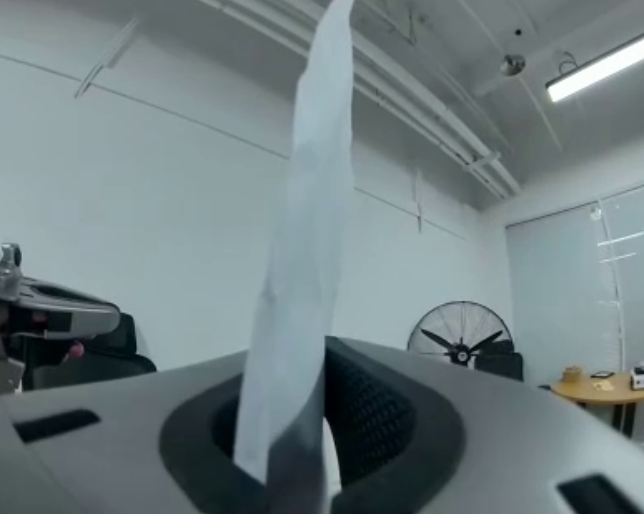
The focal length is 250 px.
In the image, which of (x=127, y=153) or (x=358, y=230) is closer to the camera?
(x=127, y=153)

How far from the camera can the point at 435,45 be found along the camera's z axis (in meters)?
1.953

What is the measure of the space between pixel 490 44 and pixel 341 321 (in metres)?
3.056

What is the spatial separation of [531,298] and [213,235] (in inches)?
124.97

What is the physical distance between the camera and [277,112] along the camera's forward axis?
1.490m

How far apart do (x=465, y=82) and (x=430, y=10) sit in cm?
89.6

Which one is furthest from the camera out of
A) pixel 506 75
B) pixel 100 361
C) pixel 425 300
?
pixel 425 300

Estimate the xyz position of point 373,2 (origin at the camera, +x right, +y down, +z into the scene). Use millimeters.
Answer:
(491, -2318, 1598)

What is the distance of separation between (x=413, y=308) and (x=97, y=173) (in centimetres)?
219.6

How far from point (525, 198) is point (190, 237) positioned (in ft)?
11.395

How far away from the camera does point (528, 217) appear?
248.3cm

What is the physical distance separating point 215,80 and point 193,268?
1161mm

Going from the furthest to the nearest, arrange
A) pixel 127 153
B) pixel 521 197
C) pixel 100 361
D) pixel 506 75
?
pixel 521 197 → pixel 506 75 → pixel 127 153 → pixel 100 361

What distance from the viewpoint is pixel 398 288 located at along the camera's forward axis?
187.5 centimetres

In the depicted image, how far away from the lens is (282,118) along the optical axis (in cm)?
150.4

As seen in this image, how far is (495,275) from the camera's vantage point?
9.024ft

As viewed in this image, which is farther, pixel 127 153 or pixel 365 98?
pixel 365 98

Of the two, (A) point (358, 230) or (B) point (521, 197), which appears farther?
(B) point (521, 197)

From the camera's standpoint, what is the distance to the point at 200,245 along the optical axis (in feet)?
3.743

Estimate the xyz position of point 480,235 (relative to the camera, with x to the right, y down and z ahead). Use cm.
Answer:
(204.3, -23.5, 293.9)

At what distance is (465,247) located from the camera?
262.1 centimetres

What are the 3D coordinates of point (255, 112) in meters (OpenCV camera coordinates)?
(-0.426, -0.908, 1.396)

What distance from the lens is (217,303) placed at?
1.152 meters
